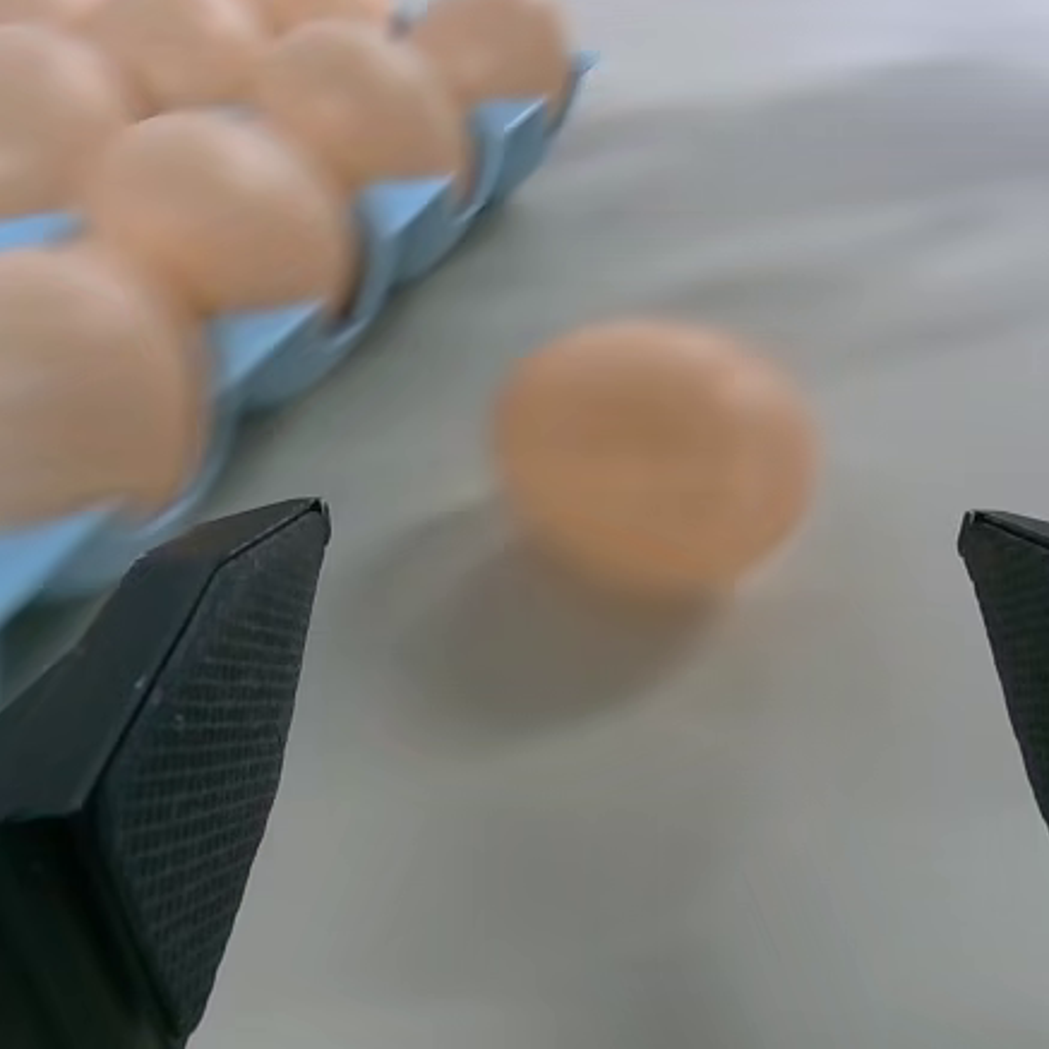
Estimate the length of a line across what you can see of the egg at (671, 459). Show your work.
True span ≈ 4.9 cm
Endpoints: (495, 459), (814, 459)
Span in pixels = 814 - 495 = 319 px
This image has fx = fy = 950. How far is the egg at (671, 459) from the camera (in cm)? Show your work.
Distance = focal length · true span / span in pixels = 950 · 4.9 / 319 = 14.6 cm
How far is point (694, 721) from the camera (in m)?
0.138
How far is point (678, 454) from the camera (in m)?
0.133
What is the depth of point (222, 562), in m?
0.075
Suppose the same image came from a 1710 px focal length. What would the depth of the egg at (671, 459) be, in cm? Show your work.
Distance = focal length · true span / span in pixels = 1710 · 4.9 / 319 = 26.3 cm
